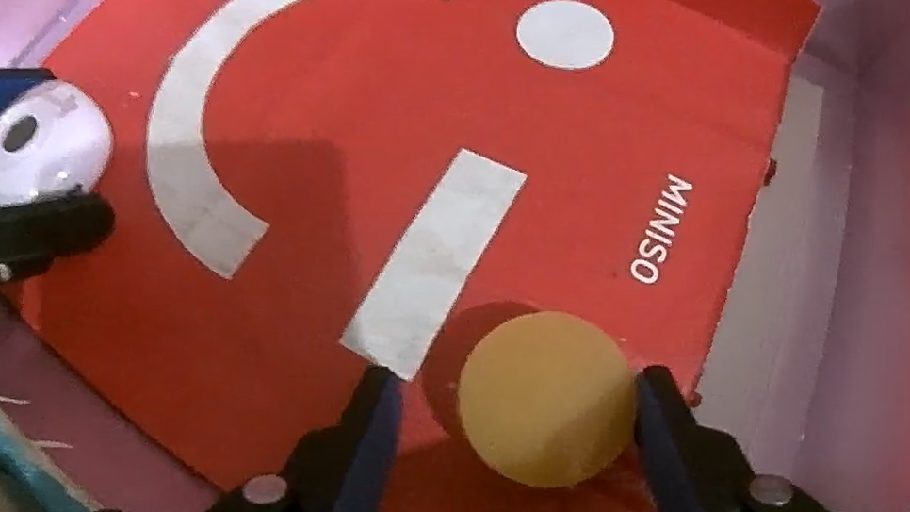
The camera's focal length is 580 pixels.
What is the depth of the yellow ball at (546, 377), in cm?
12.5
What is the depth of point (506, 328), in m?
0.12
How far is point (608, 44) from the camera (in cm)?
18.3
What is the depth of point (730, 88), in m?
0.18
